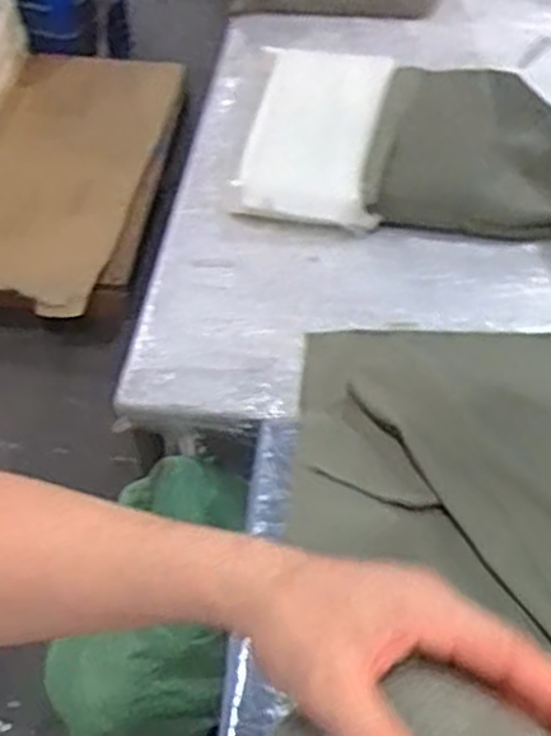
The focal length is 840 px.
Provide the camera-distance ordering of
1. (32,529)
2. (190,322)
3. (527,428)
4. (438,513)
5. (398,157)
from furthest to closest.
(398,157) → (190,322) → (527,428) → (438,513) → (32,529)

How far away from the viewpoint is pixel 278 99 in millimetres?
1484

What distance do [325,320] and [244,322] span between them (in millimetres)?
116

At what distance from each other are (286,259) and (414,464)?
1.463ft

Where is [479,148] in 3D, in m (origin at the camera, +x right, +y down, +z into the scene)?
(0.354, -0.381, 1.444)

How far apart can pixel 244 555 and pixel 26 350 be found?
5.721 ft

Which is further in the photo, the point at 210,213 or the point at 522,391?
the point at 210,213

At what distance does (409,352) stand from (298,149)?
0.520 metres

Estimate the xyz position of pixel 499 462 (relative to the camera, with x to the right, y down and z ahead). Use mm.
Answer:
(280, 119, 1039)

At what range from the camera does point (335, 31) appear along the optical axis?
1.805m

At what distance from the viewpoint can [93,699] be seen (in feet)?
4.125

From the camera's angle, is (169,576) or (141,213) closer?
(169,576)

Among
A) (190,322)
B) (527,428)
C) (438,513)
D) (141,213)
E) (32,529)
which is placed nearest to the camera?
(32,529)

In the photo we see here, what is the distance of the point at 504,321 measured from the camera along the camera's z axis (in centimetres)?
122.0

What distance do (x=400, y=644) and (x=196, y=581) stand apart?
100 mm

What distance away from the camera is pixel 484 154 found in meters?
1.437

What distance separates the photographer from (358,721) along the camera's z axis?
0.348m

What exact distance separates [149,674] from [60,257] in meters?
1.253

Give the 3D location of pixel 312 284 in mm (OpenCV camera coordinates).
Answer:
(56, -126, 1268)

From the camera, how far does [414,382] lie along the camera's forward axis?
108.1 cm

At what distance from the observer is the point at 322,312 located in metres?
1.226

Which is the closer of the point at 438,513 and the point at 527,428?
the point at 438,513

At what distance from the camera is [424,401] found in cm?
106.9
